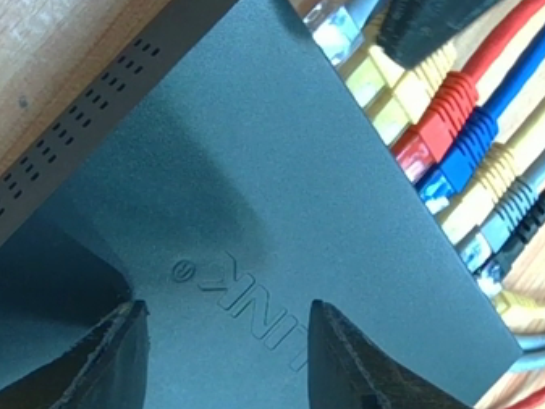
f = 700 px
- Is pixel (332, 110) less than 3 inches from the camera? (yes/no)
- no
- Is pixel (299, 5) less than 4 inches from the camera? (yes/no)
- no
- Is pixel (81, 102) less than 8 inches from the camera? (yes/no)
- yes
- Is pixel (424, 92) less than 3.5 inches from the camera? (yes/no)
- no
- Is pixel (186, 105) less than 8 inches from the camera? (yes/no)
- yes
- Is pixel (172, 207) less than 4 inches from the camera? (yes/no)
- no
